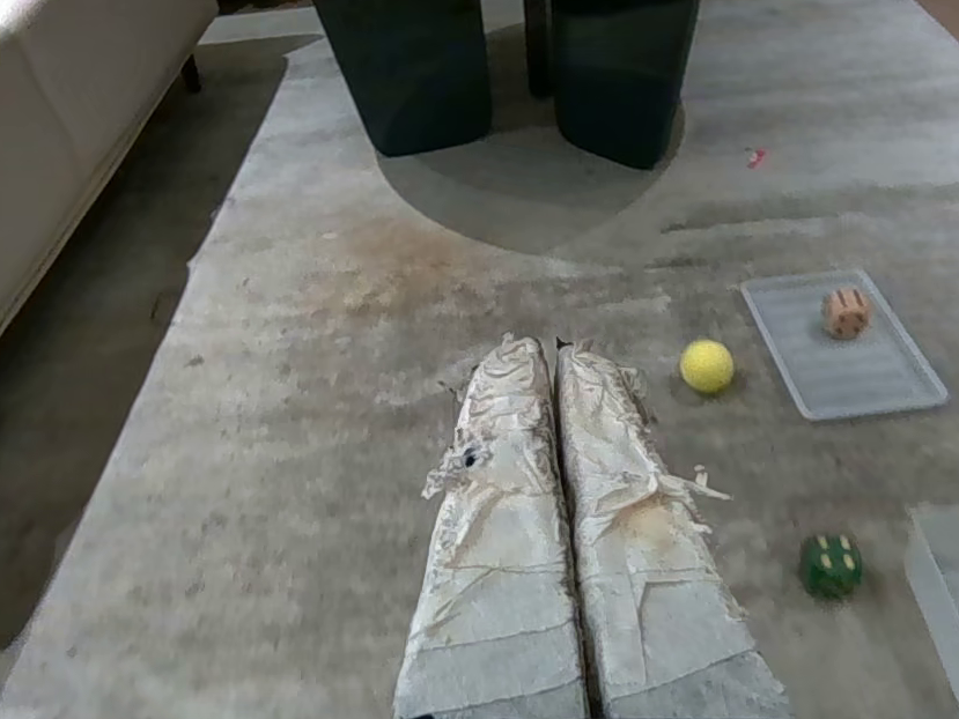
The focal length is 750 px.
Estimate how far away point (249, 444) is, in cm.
100.7
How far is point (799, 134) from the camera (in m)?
1.335
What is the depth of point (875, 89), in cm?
141.6
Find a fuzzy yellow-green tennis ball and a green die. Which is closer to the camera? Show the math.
Fuzzy yellow-green tennis ball: pixel (706, 365), depth ~ 93.9 cm
Green die: pixel (830, 550), depth ~ 74.7 cm
Compare the depths: 74.7 < 93.9
Closer to the camera: green die
